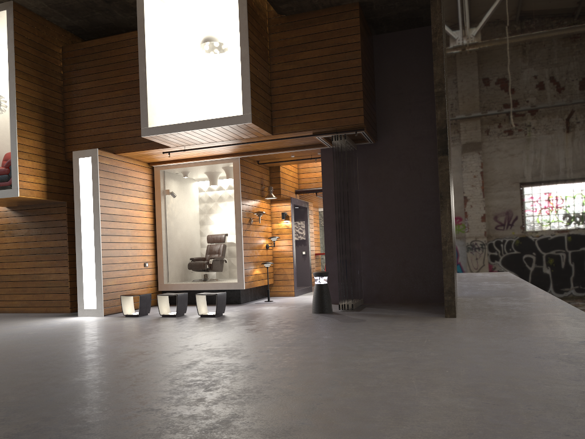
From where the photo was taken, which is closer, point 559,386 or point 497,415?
point 497,415

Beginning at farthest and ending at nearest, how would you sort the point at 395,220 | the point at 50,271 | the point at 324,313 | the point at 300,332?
the point at 50,271 → the point at 395,220 → the point at 324,313 → the point at 300,332

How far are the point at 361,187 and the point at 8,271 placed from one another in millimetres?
7517

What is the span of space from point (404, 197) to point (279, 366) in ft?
18.6

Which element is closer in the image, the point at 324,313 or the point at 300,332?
the point at 300,332

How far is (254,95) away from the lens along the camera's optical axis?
8043 mm

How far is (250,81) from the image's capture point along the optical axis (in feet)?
25.9

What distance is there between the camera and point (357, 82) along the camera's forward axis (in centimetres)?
827

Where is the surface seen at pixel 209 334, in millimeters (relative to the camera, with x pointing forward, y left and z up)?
(6646, 1092, -1172)

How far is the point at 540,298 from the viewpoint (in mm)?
9258

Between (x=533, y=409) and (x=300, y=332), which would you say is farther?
(x=300, y=332)

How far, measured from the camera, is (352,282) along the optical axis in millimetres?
8595

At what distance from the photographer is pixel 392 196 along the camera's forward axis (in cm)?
948

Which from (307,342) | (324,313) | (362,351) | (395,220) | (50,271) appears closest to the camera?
(362,351)

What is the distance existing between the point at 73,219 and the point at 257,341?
6.15 meters

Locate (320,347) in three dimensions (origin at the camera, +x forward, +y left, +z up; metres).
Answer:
(5.41, -0.30, -1.09)

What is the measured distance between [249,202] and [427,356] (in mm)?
6679

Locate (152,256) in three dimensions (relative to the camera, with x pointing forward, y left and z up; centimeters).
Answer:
(1082, 299, -25)

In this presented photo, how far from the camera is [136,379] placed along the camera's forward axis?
4303mm

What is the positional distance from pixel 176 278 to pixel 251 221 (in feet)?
7.31

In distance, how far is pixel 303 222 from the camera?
13.0m

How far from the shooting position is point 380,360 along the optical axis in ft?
15.2

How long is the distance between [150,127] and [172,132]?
1.44 feet
